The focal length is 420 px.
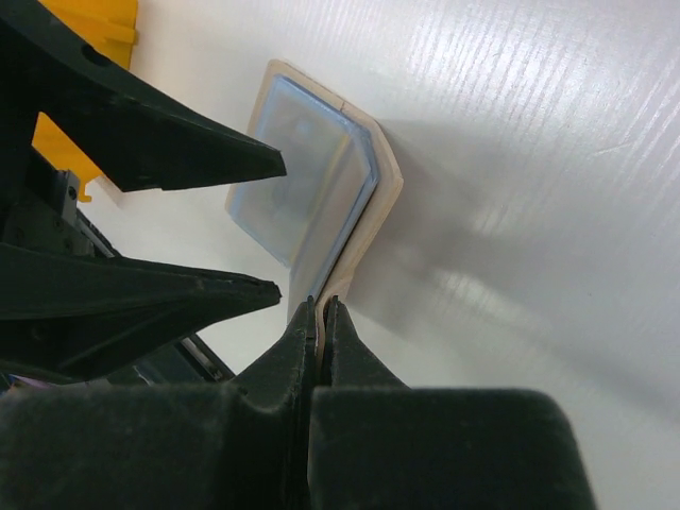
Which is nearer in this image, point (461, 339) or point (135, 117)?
point (135, 117)

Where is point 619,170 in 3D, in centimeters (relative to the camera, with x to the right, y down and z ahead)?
(10.1, -3.2, 15.0)

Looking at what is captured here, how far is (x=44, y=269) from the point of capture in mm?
109

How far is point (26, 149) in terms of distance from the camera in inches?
5.60

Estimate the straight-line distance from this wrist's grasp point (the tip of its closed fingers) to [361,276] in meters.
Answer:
0.081

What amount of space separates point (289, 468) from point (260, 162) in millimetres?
148

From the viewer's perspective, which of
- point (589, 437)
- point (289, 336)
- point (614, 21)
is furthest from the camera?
point (589, 437)

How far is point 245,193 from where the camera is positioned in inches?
10.58

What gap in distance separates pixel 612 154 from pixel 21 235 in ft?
0.680

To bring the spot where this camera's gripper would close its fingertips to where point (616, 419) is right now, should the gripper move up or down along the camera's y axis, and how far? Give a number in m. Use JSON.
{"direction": "down", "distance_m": 0.045}

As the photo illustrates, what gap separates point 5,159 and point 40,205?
21 millimetres

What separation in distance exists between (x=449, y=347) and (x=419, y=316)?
21mm

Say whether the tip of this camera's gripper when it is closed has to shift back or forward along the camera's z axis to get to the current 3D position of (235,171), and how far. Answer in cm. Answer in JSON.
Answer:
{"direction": "forward", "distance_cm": 3.8}

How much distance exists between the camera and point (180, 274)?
0.138 m

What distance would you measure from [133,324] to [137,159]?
71 mm

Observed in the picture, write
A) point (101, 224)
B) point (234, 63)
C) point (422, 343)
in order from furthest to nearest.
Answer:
point (101, 224) → point (234, 63) → point (422, 343)

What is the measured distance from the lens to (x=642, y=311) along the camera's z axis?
0.501ft

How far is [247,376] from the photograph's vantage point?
85mm

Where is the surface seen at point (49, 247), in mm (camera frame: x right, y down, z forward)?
(-107, -4, 150)

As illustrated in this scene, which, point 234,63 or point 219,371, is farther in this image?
point 219,371

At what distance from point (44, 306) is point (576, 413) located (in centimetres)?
19.4

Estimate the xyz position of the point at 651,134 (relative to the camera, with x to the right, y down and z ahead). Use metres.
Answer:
(0.107, -0.043, 0.143)

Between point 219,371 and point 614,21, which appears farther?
point 219,371

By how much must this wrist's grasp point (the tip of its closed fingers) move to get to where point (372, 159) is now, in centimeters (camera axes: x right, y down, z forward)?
(1.8, -6.0, 2.5)

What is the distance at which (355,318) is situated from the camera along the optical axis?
236 millimetres

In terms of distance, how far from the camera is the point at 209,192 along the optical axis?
0.299 meters

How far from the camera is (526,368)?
18.2 cm
